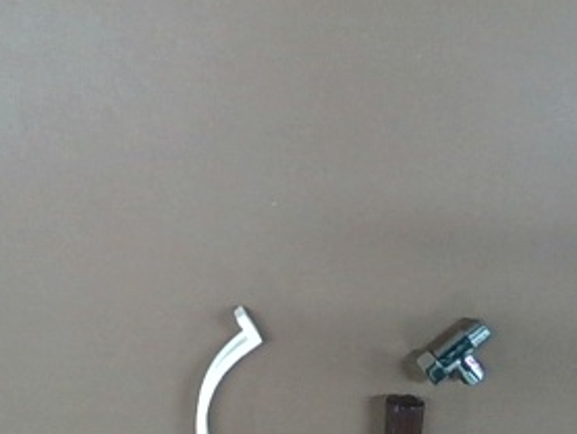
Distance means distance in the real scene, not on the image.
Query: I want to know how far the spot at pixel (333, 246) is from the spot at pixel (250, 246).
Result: About 63 mm.
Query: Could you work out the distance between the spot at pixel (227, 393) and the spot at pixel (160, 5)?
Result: About 299 mm.
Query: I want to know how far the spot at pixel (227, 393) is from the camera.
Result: It's roughly 624 mm from the lens.
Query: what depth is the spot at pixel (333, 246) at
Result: Roughly 617 mm.
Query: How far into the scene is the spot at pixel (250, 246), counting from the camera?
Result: Around 612 mm.
